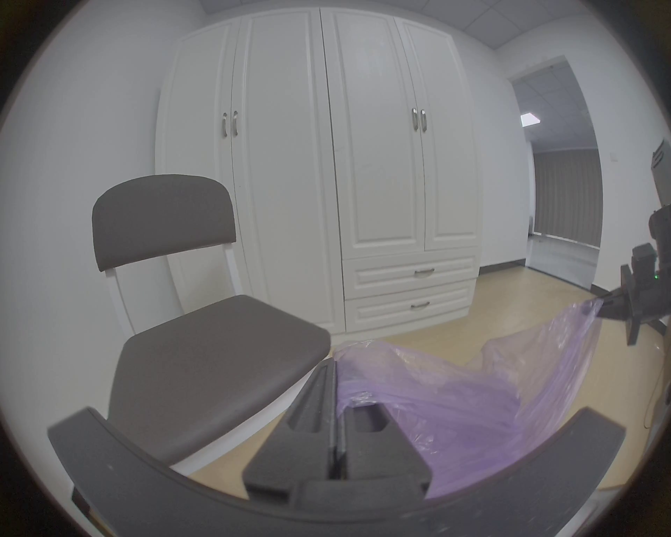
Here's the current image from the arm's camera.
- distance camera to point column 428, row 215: 29.7 in.
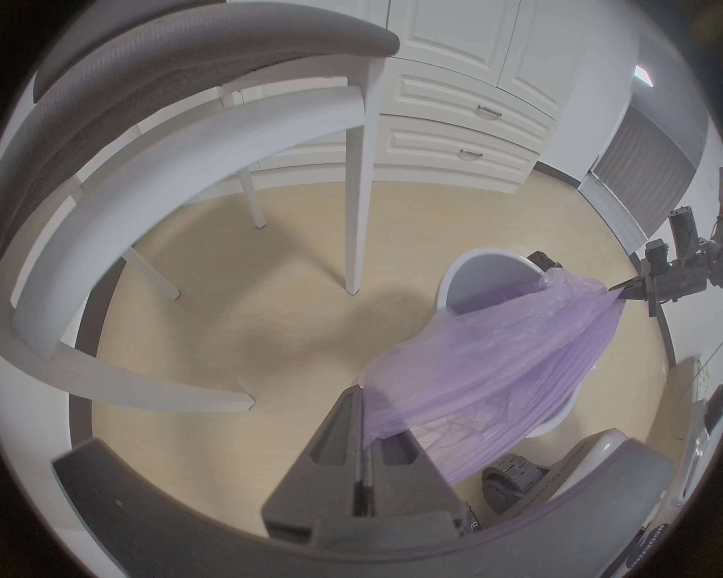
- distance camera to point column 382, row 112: 18.7 in.
